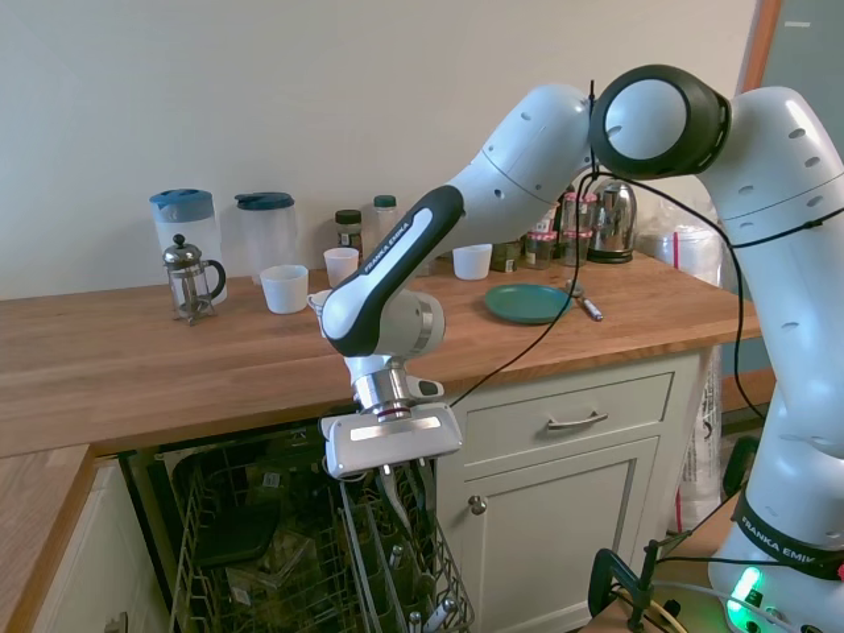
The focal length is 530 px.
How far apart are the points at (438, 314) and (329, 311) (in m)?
0.155
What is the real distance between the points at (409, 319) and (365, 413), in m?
0.150
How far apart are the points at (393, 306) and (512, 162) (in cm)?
22.7
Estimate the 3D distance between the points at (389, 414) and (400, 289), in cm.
19.5
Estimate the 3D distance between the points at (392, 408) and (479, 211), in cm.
30.4
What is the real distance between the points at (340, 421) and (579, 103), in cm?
48.7
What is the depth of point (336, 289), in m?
0.679
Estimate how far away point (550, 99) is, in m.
0.572
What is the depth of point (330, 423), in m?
0.718
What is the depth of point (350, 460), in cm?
69.2
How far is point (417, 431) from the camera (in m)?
0.752
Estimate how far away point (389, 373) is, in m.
0.750
